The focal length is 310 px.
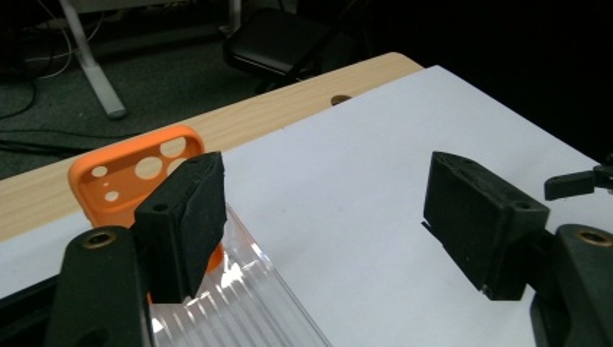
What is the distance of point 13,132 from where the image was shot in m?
1.134

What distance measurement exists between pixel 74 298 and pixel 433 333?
0.309 meters

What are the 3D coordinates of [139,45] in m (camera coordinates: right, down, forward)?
(-0.862, -0.663, 1.609)

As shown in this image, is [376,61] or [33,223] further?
[376,61]

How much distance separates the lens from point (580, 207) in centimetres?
43.0

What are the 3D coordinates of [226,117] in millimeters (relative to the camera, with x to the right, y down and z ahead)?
(-117, -82, 459)

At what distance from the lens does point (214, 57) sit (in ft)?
5.430

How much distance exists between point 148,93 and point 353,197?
52.04 inches

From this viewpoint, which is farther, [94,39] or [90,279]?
[94,39]

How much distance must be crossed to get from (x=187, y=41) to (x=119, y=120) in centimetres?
69.5

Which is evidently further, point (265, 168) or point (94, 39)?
point (94, 39)

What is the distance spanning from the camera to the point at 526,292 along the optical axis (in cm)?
33.1

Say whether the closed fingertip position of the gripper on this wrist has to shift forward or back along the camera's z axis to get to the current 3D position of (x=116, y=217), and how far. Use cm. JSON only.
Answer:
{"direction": "forward", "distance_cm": 8.6}

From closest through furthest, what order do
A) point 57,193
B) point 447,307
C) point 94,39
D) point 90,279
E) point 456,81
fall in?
point 90,279 → point 447,307 → point 57,193 → point 456,81 → point 94,39

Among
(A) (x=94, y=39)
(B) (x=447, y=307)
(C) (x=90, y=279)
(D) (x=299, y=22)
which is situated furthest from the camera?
(A) (x=94, y=39)

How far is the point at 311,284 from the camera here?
0.979 feet

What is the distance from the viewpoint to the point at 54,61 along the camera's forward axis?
141.7cm

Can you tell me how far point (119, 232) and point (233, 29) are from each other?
1.787 metres

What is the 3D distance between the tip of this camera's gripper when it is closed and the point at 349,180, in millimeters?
284

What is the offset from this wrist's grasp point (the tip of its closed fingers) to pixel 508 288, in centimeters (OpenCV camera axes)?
(4.0, 2.6, -3.5)

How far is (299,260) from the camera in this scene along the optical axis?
0.312 metres

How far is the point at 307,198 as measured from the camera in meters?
0.363

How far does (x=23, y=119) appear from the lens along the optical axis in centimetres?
117.8

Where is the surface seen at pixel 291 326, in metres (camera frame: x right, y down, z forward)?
(-0.013, 0.132, 0.272)

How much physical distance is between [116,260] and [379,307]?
0.278 metres

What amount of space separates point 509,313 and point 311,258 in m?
0.207

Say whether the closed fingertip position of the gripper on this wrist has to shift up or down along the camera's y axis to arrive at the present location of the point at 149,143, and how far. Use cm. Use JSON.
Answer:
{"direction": "up", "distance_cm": 2.0}
